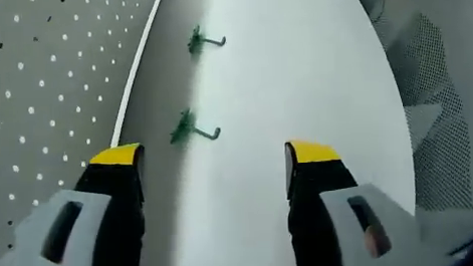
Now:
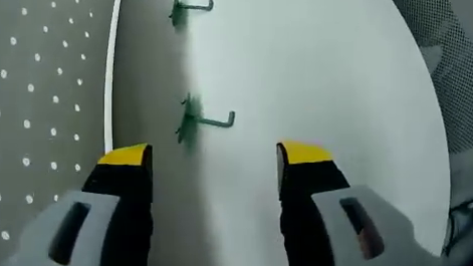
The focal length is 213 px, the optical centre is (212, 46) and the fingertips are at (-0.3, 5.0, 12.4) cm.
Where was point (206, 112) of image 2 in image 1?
[198, 124]
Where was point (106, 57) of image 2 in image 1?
[127, 79]
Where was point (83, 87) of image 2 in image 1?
[102, 103]
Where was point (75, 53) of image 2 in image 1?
[100, 75]
